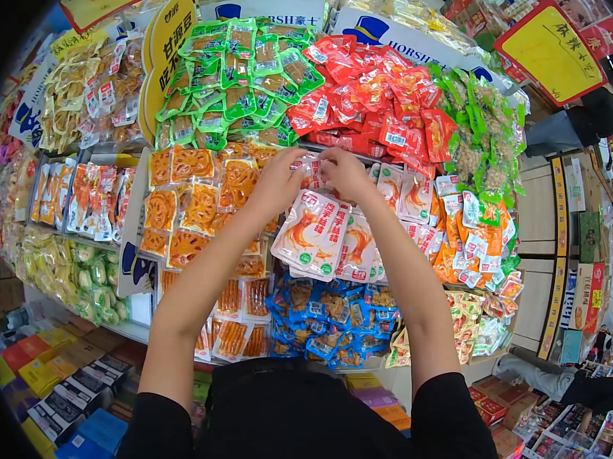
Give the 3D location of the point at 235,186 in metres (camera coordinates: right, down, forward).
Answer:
(-0.123, -0.074, 0.392)

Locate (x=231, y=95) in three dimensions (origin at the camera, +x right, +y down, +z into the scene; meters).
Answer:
(-0.147, -0.252, 0.378)

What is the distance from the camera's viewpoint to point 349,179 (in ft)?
1.20

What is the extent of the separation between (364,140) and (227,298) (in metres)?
0.45

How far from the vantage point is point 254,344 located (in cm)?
51.9

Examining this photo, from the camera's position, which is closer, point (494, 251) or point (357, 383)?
point (494, 251)

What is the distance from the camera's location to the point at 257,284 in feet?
1.67

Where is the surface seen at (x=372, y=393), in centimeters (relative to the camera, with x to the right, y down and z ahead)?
(33.6, 90.3, 102.9)

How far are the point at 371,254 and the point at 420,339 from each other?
0.18 metres

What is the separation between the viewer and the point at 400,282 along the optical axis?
318 millimetres

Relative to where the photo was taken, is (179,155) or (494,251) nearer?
(179,155)

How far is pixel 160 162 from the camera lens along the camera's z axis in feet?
1.26

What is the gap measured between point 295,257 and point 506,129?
607 mm

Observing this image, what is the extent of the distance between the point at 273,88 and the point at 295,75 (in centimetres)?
5.0

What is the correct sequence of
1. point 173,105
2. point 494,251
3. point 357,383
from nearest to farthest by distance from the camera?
1. point 173,105
2. point 494,251
3. point 357,383

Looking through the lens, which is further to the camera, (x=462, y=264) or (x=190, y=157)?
(x=462, y=264)

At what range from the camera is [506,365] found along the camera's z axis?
1472 mm

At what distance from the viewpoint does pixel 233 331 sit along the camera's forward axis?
49.3 centimetres

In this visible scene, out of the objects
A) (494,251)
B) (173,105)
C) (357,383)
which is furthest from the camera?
(357,383)

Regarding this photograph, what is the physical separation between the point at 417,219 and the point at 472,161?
0.19 meters

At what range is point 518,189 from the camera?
429 millimetres

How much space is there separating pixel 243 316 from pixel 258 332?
0.188 ft

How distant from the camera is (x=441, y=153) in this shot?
0.41 meters
